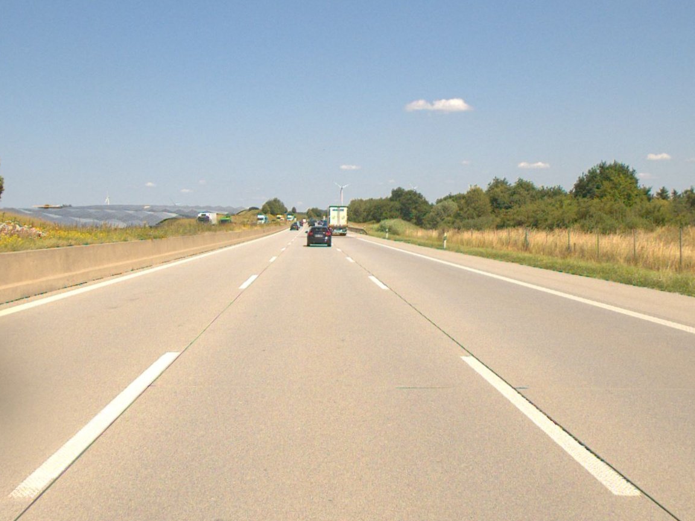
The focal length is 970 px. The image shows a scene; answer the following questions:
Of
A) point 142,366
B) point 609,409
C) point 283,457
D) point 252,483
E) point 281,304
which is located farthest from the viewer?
point 281,304

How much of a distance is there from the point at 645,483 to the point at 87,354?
7382 mm

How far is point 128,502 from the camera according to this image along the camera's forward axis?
5.48 metres

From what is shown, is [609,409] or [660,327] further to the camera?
[660,327]

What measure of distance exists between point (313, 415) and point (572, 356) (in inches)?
194

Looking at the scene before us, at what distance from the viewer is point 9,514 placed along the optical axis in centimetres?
523

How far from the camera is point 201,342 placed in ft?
41.7

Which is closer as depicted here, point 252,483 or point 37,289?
point 252,483

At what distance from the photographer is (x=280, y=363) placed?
35.5 ft

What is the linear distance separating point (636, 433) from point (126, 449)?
3.75 meters

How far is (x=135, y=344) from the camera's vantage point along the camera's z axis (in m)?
12.5

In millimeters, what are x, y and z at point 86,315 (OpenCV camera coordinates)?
(-4378, 881, 16307)

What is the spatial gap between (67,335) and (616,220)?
5963 centimetres

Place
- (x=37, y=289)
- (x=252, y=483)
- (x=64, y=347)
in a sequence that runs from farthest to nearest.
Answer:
(x=37, y=289)
(x=64, y=347)
(x=252, y=483)

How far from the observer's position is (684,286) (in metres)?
24.8

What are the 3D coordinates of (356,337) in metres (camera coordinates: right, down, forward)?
(0.13, 1.01, 13.52)

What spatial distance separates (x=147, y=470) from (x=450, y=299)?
48.0 ft

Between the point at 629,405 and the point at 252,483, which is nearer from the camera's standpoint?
the point at 252,483

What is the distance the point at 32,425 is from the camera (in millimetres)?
7445

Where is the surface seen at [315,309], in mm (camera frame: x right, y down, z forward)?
(-588, 855, 18146)

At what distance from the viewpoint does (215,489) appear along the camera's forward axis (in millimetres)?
5623

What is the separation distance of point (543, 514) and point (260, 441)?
2.31 metres

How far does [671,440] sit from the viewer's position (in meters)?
7.22
